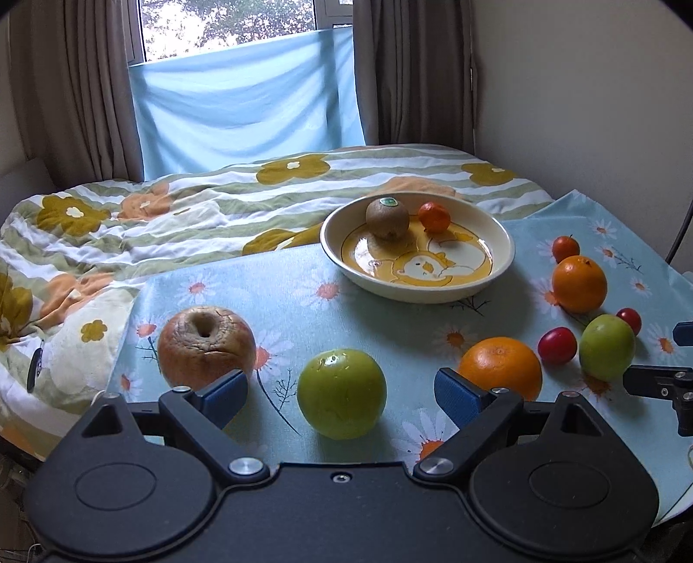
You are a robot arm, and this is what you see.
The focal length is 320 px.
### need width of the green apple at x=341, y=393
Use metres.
0.053 metres.

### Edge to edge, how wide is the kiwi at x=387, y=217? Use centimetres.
4.9 centimetres.

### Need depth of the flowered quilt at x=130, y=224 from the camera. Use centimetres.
92.2 centimetres.

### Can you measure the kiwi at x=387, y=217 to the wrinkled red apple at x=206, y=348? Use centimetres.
23.5 centimetres.

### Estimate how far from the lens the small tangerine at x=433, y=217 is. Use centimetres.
34.6 centimetres.

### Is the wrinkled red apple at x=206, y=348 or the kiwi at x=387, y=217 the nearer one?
The wrinkled red apple.

